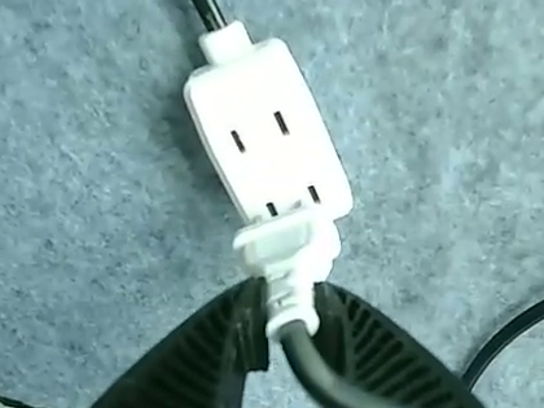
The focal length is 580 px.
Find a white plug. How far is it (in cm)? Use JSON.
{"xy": [260, 128], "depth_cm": 14.7}
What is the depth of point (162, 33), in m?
0.153
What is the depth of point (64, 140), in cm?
16.4
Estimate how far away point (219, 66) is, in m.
0.146
